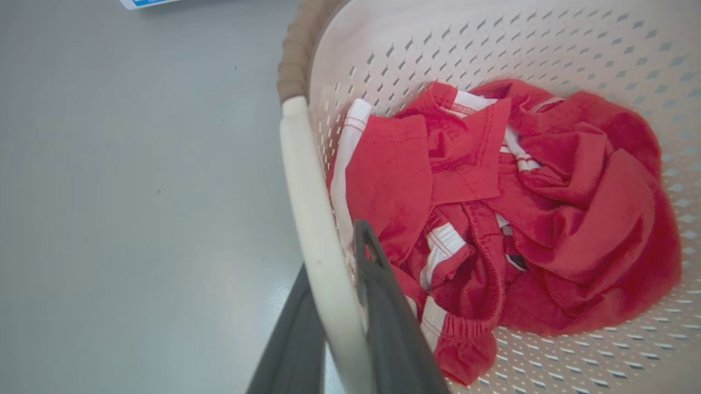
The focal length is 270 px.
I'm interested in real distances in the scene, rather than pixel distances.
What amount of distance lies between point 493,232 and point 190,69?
306 mm

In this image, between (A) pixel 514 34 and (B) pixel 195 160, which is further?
(B) pixel 195 160

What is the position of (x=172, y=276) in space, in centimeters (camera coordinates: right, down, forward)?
(-15.0, 5.7, 22.5)

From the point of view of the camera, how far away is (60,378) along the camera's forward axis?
20.4cm

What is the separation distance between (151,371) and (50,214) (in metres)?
0.16

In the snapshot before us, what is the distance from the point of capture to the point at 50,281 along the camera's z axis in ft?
0.70

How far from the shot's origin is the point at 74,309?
0.21 meters

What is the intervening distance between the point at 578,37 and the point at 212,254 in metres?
0.34

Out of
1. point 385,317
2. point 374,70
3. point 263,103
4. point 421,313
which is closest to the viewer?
point 385,317

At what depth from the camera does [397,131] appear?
20.0cm

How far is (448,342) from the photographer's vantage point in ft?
0.59

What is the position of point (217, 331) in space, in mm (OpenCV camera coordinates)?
(-113, 104, 225)

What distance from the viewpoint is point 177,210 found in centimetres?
23.2

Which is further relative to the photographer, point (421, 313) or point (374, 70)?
point (421, 313)

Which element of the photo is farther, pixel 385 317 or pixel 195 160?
pixel 195 160

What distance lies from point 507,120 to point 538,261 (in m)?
0.12

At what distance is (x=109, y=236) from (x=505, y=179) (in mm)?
339

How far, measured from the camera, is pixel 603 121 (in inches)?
9.10

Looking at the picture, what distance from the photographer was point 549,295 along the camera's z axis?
0.711 ft

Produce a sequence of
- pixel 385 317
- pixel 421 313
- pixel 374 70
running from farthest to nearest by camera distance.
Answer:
pixel 421 313
pixel 374 70
pixel 385 317

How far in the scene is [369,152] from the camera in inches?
7.62

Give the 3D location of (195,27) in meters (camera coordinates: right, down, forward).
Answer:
(-0.151, -0.176, 0.255)

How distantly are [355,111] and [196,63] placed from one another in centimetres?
18.2
